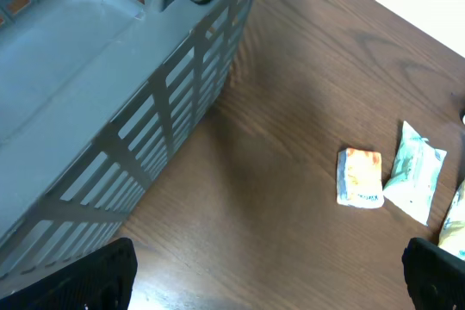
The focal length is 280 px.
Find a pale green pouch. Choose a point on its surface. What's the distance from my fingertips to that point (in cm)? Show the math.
Where the fingertips would meet: at (264, 254), depth ≈ 9.5 cm
Pale green pouch: at (409, 189), depth ≈ 36.3 cm
Ahead = object depth - fingertip depth = 36.3 - 9.5 = 26.8 cm
Right of the fingertips ≈ 18.6 cm
Down from the fingertips ≈ 1.0 cm
Total distance = √(ahead² + right² + down²) = √(26.8² + 18.6² + 1.0²) = 32.6 cm
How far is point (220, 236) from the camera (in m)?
0.33
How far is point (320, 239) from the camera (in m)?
0.36
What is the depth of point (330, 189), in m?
0.38
